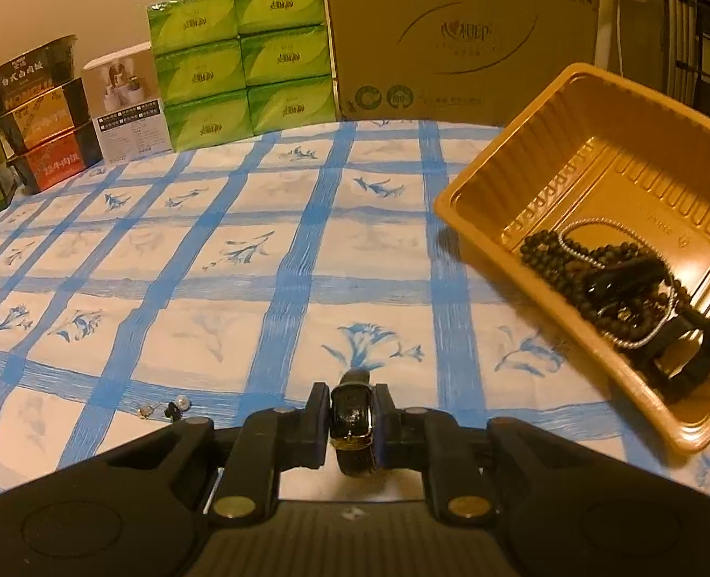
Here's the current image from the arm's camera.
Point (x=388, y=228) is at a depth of 35.7 cm.
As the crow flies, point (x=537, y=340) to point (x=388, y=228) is 16.7 cm.
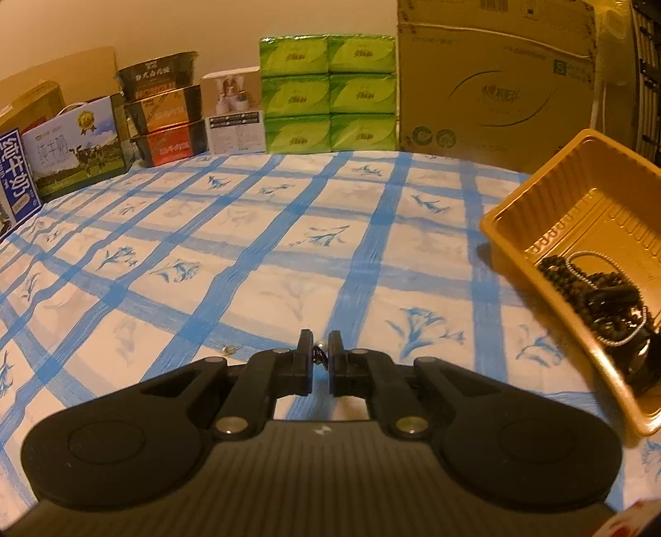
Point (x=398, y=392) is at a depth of 7.4 cm.
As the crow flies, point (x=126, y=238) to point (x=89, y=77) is 153.8 cm.
